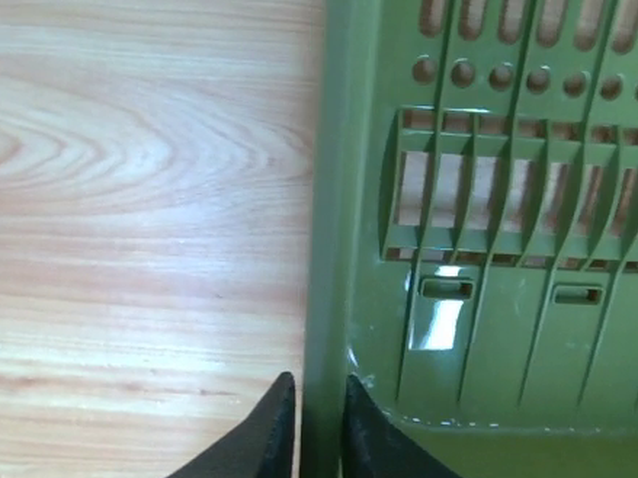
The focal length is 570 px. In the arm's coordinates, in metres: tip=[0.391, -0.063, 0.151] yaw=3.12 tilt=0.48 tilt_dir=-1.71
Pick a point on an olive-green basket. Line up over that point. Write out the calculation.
Olive-green basket: at (542, 279)
Going straight down, the gripper lands at: (318, 390)
Error right in the picture ≈ 0.114 m
Error up in the picture ≈ -0.012 m (measured in the arm's xy plane; from this camera angle, the point appears above the landing spot)
Picture right, in the arm's axes = (cos(yaw), sin(yaw)) = (cos(3.12), sin(3.12)) = (-1.000, 0.022)
Picture up, in the arm's axes = (-sin(yaw), cos(yaw)) = (-0.022, -1.000)
Move = error right * picture right + error up * picture up = 0.114 * (-1.000, 0.022) + (-0.012) * (-0.022, -1.000) = (-0.114, 0.015) m
New position = tip + move = (0.391, -0.063) + (-0.114, 0.015) = (0.277, -0.048) m
Length of the move = sqrt((-0.114)^2 + 0.015^2) = 0.115 m
Lined up to begin with (within 0.02 m)? 0.115 >= 0.02, so no
